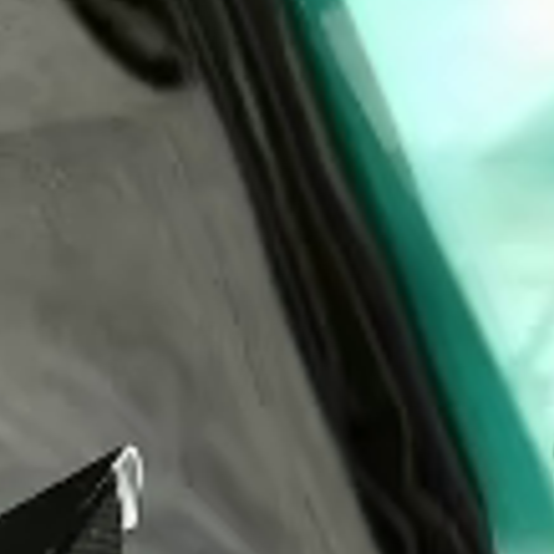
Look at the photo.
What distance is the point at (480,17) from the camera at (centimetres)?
approx. 15.8 cm
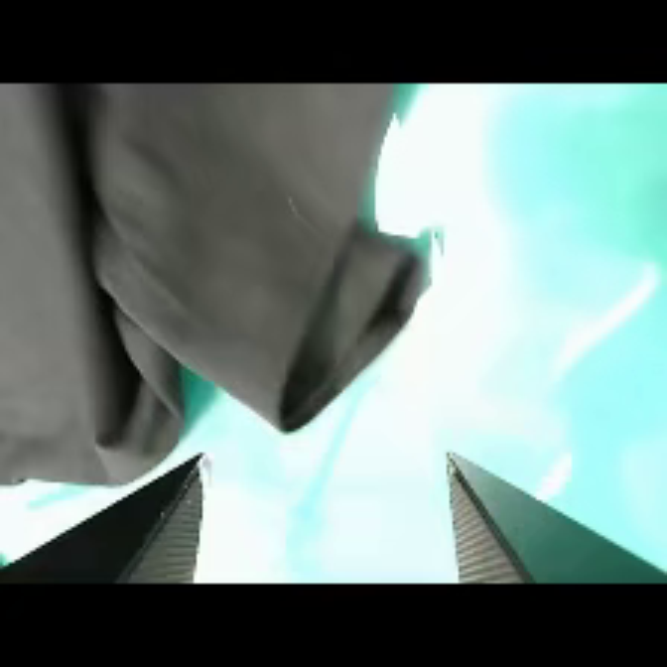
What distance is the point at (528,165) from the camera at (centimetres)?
approx. 18.8 cm
